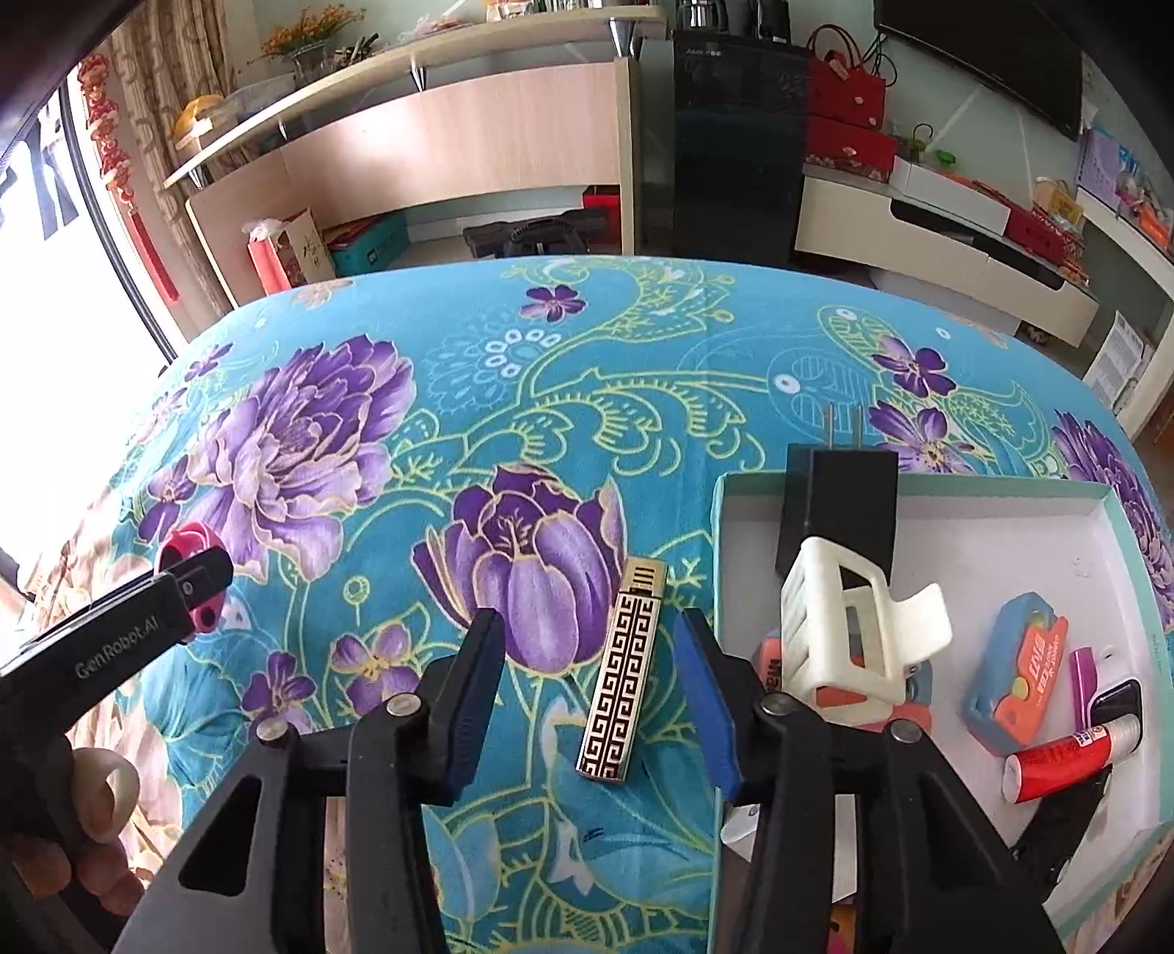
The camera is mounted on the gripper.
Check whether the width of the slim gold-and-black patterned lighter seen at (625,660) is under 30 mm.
Yes.
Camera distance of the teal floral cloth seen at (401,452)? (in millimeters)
220 mm.
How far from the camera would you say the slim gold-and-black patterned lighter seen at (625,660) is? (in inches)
5 in.
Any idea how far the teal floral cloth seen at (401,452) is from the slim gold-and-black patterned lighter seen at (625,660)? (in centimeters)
16 cm.
